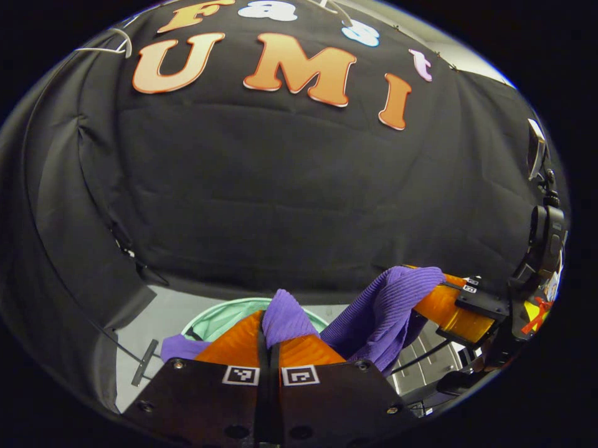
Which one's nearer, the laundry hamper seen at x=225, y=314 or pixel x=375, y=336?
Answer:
Pixel x=375, y=336.
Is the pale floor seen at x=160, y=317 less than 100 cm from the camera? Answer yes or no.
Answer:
Yes.
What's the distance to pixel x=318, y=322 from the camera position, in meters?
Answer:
About 0.403 m.
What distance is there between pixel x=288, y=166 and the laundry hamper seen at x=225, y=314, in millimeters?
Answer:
About 516 mm.
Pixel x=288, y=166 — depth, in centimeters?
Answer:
About 61.8 cm.
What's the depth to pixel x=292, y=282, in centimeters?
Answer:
About 86.9 cm.
